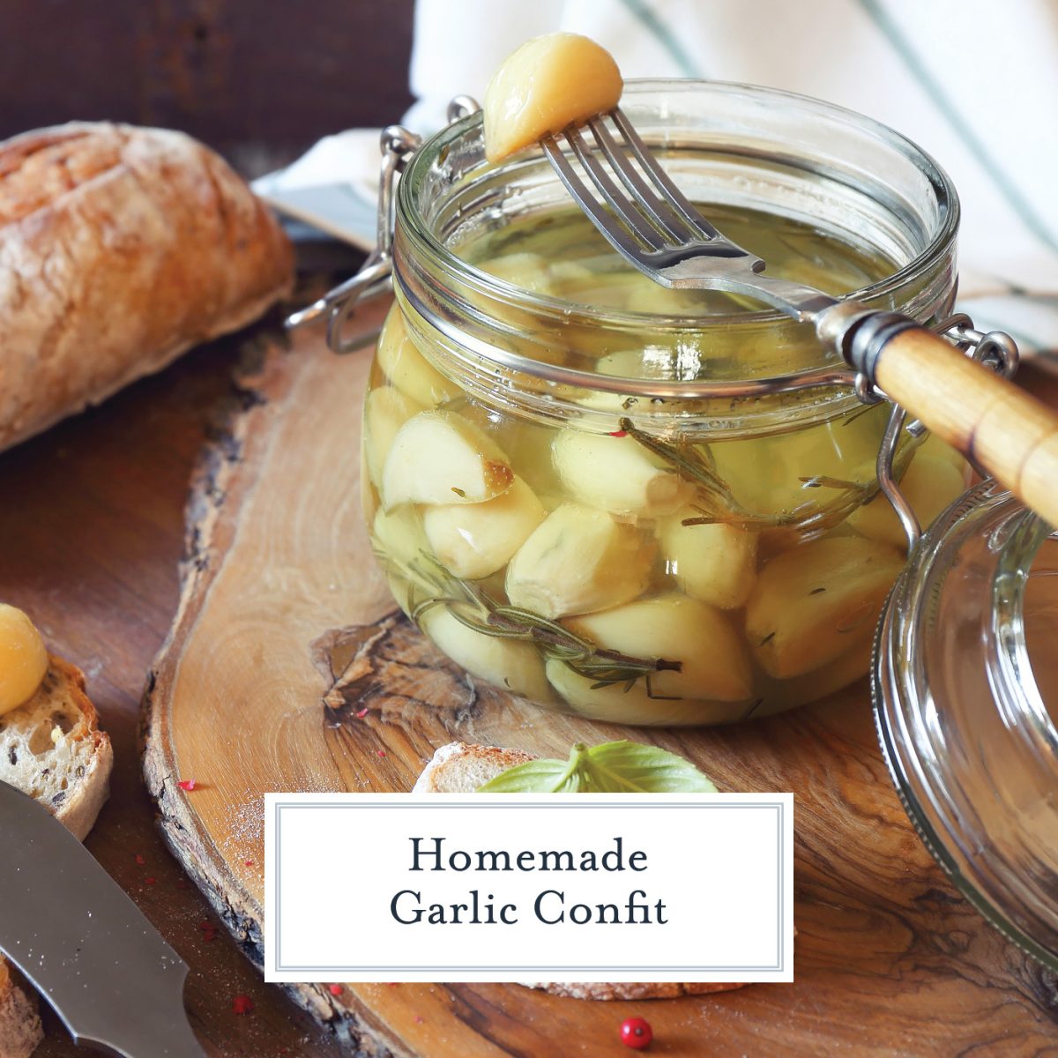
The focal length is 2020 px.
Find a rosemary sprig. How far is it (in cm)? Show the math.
Location: (740, 515)
Edge pixels: (621, 428), (898, 480)
Size in the image = sqrt((898 - 621)^2 + (480 - 428)^2) = 282 px
Actual size ≈ 4.4 cm
Depth = focal length * actual size / size in the image = 2020 * 4.4 / 282 = 31.5 cm
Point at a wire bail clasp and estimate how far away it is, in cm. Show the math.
Location: (384, 242)
Edge pixels: (327, 343), (458, 95)
Size in the image = sqrt((458 - 327)^2 + (343 - 95)^2) = 280 px
Actual size ≈ 5.4 cm
Depth = focal length * actual size / size in the image = 2020 * 5.4 / 280 = 39.0 cm
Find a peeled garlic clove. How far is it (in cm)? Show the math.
Location: (633, 703)
Edge pixels: (552, 686), (739, 718)
Size in the image = sqrt((739 - 552)^2 + (718 - 686)^2) = 190 px
Actual size ≈ 3.2 cm
Depth = focal length * actual size / size in the image = 2020 * 3.2 / 190 = 34.0 cm
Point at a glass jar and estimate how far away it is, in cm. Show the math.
Location: (670, 462)
Edge pixels: (532, 695), (797, 97)
Size in the image = sqrt((797 - 532)^2 + (695 - 97)^2) = 654 px
Actual size ≈ 10.5 cm
Depth = focal length * actual size / size in the image = 2020 * 10.5 / 654 = 32.4 cm
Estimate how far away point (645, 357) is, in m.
0.309
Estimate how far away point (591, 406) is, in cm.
31.5
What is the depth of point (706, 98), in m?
0.374
